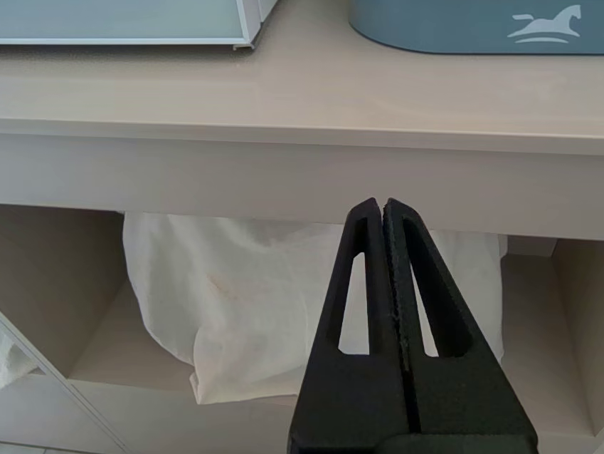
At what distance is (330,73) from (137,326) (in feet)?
2.079

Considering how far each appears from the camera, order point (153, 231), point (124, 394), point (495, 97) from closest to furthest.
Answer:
point (495, 97) < point (153, 231) < point (124, 394)

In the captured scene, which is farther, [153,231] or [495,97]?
[153,231]

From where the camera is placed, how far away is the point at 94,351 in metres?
0.824

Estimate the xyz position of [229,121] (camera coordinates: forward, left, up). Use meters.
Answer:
(0.357, 0.055, 0.080)

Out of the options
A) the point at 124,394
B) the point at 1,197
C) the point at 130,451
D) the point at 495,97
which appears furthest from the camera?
the point at 130,451

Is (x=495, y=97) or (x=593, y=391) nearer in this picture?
(x=495, y=97)

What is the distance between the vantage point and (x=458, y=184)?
358 mm

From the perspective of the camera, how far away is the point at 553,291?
805 mm

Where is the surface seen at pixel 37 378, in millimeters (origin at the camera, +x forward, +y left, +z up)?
(809, 446, -256)

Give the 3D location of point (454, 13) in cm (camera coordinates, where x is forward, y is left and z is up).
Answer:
(37.9, -12.7, 17.8)

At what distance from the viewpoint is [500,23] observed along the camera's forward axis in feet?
1.233

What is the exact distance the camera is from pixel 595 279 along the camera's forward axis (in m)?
0.679

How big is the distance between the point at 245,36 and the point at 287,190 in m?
0.140

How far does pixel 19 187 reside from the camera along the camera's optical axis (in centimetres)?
46.1

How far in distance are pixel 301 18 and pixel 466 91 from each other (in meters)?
0.212

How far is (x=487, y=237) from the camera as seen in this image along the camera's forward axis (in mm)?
572

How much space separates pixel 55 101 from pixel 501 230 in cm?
39.2

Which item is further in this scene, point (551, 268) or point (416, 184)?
point (551, 268)

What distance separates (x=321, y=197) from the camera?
394 mm

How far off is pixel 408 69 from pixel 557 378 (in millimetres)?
579

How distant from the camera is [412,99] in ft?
1.174

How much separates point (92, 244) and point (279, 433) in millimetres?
469
